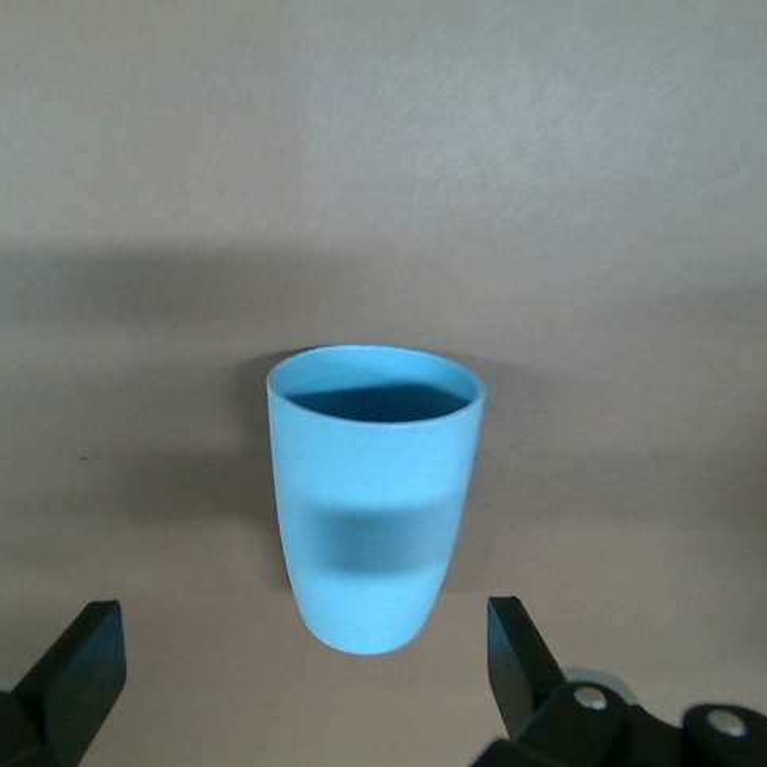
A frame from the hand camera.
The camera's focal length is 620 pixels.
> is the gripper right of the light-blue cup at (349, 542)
no
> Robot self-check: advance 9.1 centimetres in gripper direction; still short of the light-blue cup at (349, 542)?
no
